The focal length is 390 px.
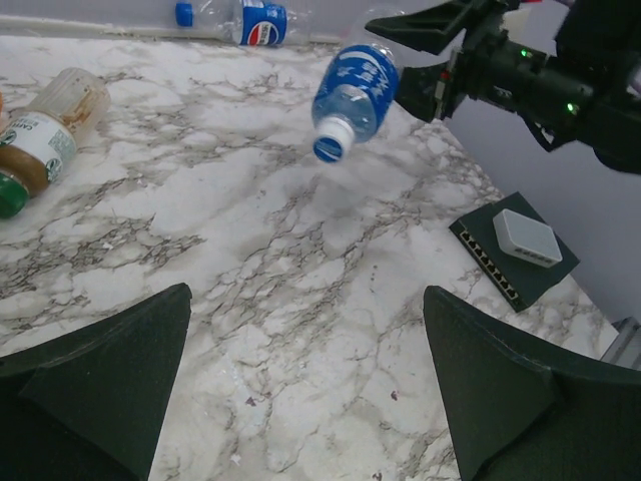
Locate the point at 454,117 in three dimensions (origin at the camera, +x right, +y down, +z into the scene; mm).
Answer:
(262, -257, 786)

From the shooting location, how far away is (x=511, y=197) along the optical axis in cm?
67.7

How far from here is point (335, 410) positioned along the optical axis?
0.374m

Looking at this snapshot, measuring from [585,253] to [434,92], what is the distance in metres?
0.485

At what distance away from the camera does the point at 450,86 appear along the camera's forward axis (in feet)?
1.198

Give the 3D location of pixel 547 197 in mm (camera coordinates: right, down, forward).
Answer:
(403, -86, 702)

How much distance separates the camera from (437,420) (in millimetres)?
414

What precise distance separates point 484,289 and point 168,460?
1.466 feet

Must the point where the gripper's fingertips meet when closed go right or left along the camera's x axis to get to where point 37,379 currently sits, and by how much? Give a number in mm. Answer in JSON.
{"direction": "left", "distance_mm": 45}

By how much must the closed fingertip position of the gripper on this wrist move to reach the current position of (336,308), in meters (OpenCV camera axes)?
(0.020, 0.051, 0.288)

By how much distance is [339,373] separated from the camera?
0.397 meters

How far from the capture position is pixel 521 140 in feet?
2.323

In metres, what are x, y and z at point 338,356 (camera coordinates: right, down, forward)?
(0.015, 0.115, 0.407)

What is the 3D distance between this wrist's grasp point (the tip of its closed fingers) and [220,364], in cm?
23.9

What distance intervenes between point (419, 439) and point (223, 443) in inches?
7.73

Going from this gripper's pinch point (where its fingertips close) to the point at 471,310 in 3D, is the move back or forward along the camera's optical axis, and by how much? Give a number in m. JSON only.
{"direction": "back", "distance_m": 0.035}

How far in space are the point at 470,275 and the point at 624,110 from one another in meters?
0.301

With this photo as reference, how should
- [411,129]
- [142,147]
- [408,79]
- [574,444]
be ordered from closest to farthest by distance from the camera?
[574,444], [408,79], [142,147], [411,129]

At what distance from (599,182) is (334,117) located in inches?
21.55

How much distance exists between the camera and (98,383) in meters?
0.089

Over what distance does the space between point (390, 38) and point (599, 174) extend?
0.484 metres

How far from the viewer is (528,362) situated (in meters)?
0.076

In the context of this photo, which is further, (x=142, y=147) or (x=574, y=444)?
(x=142, y=147)

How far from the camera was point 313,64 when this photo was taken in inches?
27.33

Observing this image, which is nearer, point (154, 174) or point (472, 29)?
point (472, 29)

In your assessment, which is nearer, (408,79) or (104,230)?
(104,230)

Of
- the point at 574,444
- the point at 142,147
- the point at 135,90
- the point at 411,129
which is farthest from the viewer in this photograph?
the point at 411,129
